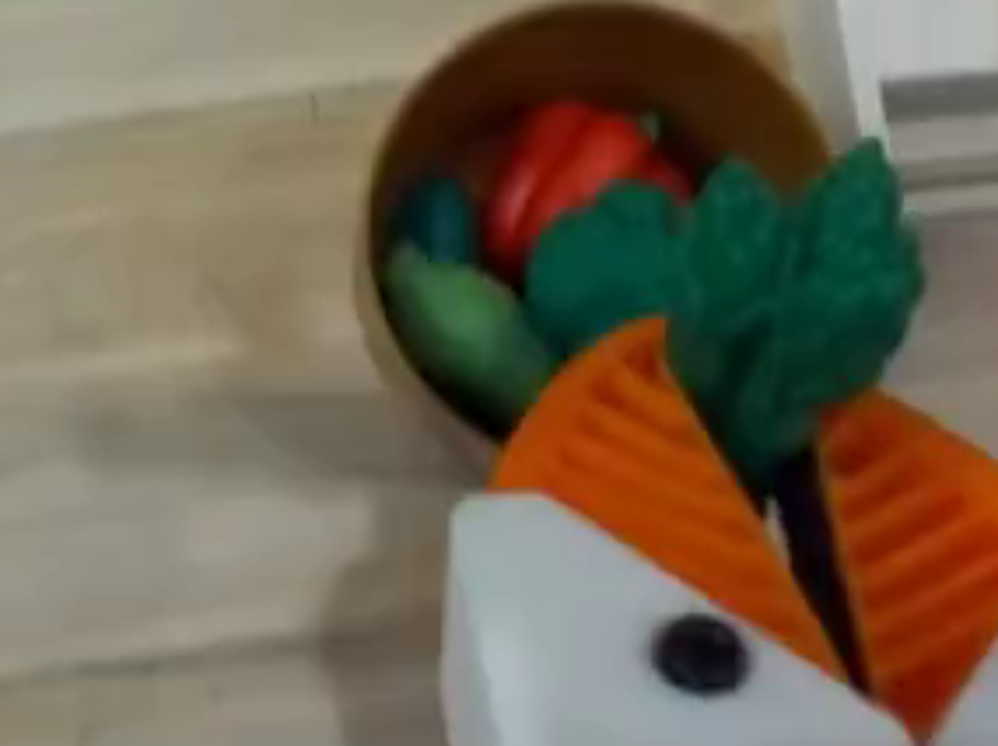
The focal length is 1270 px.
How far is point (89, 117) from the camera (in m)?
0.453
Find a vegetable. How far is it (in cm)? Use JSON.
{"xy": [583, 145], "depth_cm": 38.9}
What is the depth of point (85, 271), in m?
0.442
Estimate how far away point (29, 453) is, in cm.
42.9
